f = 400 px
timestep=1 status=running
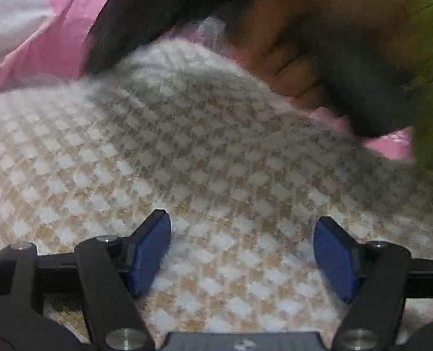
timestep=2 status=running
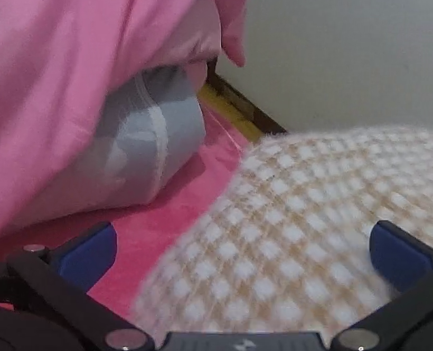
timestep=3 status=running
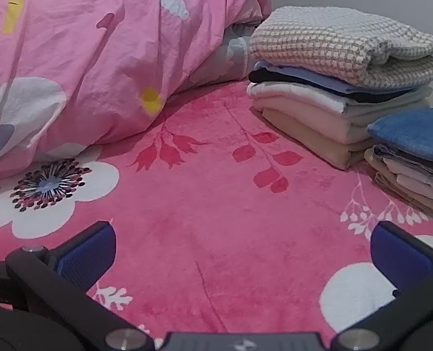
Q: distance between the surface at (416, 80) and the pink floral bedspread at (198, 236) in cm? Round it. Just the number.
41

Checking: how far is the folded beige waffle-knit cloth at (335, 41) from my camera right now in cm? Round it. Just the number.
51

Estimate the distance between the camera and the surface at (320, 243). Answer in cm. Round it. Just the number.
46

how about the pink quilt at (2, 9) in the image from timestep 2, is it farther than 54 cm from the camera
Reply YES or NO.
NO

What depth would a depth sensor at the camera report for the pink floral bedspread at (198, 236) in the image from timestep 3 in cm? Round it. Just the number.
49

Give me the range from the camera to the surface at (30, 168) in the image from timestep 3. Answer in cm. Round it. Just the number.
64

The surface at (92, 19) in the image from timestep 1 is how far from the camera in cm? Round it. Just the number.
51

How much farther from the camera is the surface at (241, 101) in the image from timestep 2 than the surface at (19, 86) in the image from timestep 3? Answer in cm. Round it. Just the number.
108

